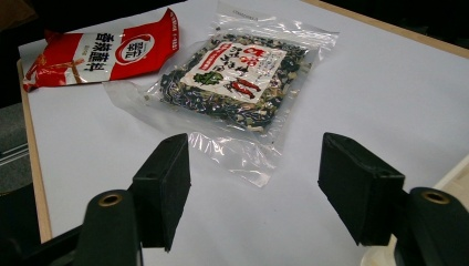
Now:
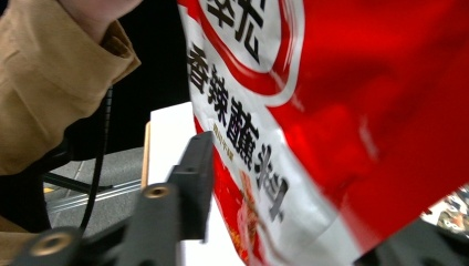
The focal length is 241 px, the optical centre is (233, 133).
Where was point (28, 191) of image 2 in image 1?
out of view
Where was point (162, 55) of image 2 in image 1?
out of view
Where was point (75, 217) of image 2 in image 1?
out of view
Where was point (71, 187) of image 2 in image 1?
out of view
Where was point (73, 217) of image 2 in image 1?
out of view
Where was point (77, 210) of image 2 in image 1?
out of view
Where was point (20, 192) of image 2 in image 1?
out of view
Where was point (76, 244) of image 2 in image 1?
on the gripper
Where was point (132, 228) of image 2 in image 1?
on the gripper
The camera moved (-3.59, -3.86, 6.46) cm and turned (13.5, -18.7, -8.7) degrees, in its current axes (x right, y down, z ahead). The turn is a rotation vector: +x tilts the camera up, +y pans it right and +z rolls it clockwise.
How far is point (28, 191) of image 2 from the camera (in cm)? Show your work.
Match in image 1: out of view, so can't triangulate
Depth ≈ 32.9 cm
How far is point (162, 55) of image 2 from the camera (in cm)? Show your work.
Match in image 1: out of view, so can't triangulate
Depth ≈ 103.0 cm
